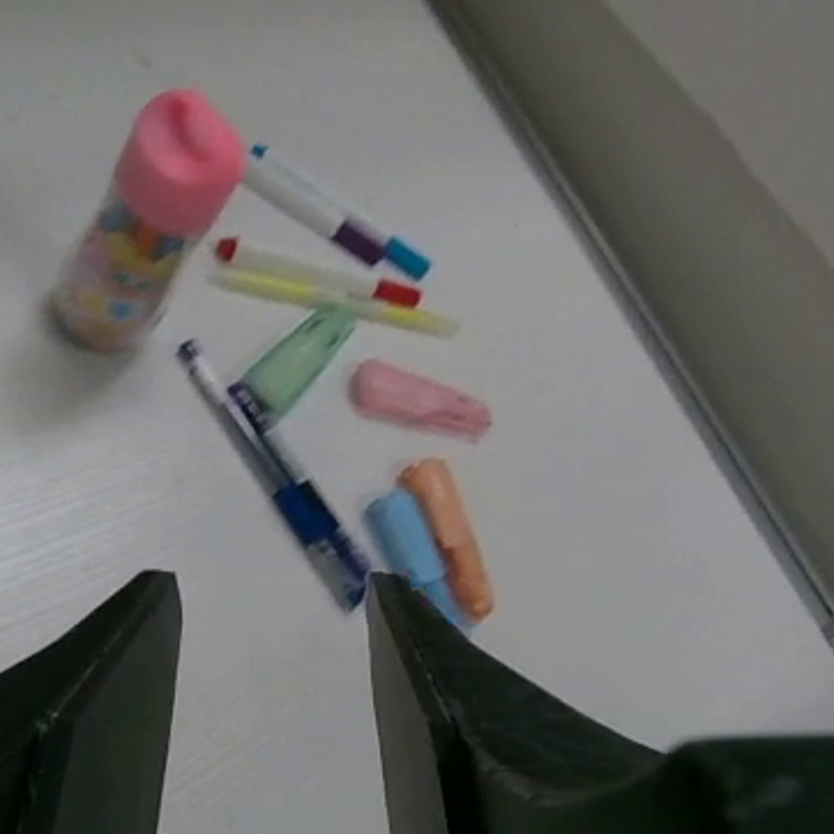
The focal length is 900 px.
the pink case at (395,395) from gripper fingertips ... 336mm
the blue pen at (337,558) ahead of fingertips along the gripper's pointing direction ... 159mm
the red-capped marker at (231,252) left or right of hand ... left
